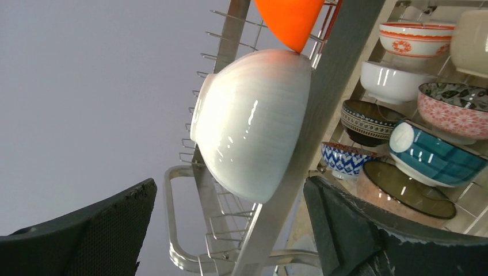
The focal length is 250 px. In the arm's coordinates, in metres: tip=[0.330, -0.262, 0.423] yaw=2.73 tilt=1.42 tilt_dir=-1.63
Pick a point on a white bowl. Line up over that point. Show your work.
White bowl: pixel (254, 123)
Spot straight below the gripper: (262, 184)
Offset right in the picture: about 0.019 m (measured in the arm's xy plane; from this camera angle, the point appears left of the landing spot)
Offset up in the picture: about 0.032 m
Picture right, in the arm's axes = (cos(yaw), sin(yaw)) = (cos(2.73), sin(2.73)) = (-0.916, 0.400)
Picture up, in the arm's axes = (-sin(yaw), cos(yaw)) = (-0.400, -0.916)
Move = offset right * picture right + offset up * picture up = 0.019 * (-0.916, 0.400) + 0.032 * (-0.400, -0.916) = (-0.030, -0.022) m
New position = tip + move = (0.330, -0.262) + (-0.030, -0.022) = (0.300, -0.284) m
Length of the move = sqrt((-0.030)^2 + (-0.022)^2) = 0.037 m
Already lined up (within 0.02 m)? 0.037 >= 0.02, so no
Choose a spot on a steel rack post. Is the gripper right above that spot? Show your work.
Steel rack post: pixel (340, 86)
Spot straight below the gripper: (262, 184)
Offset right in the picture: about 0.033 m
Offset up in the picture: about 0.064 m
Picture right, in the arm's axes = (cos(yaw), sin(yaw)) = (cos(2.73), sin(2.73)) = (-0.916, 0.400)
Picture up, in the arm's axes = (-sin(yaw), cos(yaw)) = (-0.400, -0.916)
Move = offset right * picture right + offset up * picture up = 0.033 * (-0.916, 0.400) + 0.064 * (-0.400, -0.916) = (-0.056, -0.045) m
New position = tip + move = (0.330, -0.262) + (-0.056, -0.045) = (0.274, -0.307) m
Length of the move = sqrt((-0.056)^2 + (-0.045)^2) = 0.072 m
Lined up (within 0.02 m)? 0.072 >= 0.02, so no
